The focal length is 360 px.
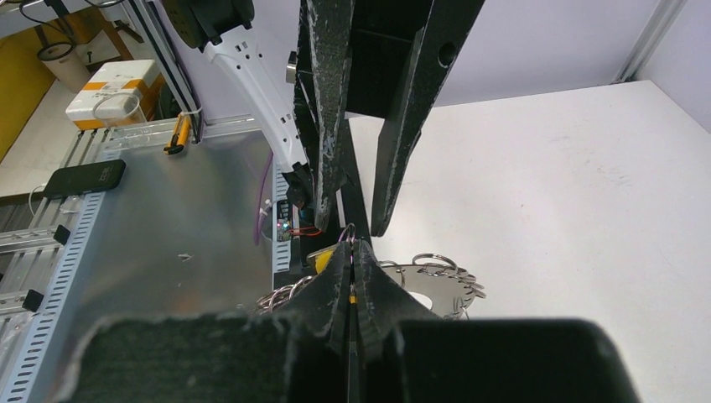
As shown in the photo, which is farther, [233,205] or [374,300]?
[233,205]

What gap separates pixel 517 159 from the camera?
0.69 meters

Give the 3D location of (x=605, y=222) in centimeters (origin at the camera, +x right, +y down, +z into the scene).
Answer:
(41.4, 3.1, 59.6)

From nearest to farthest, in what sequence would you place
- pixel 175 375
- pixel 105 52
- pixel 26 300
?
pixel 175 375 < pixel 26 300 < pixel 105 52

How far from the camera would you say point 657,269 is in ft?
1.77

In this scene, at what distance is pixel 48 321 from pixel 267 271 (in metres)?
0.34

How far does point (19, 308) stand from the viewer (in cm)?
55.2

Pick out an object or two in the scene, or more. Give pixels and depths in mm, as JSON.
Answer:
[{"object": "black handset", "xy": [85, 177], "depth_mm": 723}]

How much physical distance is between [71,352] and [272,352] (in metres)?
0.67

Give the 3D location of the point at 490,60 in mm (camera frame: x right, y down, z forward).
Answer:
(287, -308, 772)

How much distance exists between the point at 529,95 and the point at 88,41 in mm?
2962

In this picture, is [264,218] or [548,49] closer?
[264,218]

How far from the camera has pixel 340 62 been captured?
14.4 cm

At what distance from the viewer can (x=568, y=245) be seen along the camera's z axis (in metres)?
0.57

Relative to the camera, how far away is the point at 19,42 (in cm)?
211.5

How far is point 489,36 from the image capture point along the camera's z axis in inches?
28.70

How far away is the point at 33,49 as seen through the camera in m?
2.21

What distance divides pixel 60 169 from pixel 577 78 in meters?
1.15
